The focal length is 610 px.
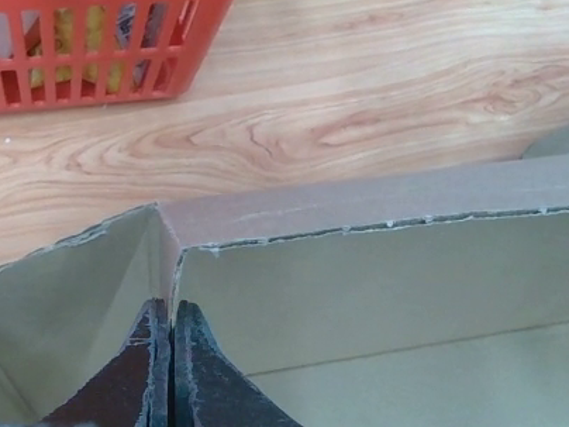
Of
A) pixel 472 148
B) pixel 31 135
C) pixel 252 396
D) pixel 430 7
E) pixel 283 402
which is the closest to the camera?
pixel 252 396

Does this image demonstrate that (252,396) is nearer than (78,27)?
Yes

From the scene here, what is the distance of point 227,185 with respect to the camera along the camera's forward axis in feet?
1.233

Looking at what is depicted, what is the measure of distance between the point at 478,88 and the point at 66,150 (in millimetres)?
285

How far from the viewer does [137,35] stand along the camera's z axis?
297mm

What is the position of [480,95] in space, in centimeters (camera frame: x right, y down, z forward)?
(13.2, -8.1, 45.3)

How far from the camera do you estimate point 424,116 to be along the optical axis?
43.4 centimetres

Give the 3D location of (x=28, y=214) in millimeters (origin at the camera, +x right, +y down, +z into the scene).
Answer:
(-148, 0, 335)

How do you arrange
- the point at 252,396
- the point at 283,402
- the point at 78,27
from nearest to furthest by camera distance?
the point at 252,396 < the point at 78,27 < the point at 283,402

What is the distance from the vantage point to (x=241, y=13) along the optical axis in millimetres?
427

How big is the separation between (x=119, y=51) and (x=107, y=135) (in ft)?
0.234

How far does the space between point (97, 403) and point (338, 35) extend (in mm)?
395

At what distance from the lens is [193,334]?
115mm

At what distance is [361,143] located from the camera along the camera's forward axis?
413 millimetres

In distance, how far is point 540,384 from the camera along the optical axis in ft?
1.243

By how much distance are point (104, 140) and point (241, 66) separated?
106mm

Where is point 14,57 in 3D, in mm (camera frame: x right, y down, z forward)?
(-134, -78, 288)

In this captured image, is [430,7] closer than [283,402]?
No

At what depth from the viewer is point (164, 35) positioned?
0.305m

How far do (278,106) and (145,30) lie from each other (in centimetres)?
12.3

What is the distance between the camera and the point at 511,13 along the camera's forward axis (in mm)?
490

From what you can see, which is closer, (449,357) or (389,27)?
(449,357)

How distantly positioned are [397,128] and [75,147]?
211 mm
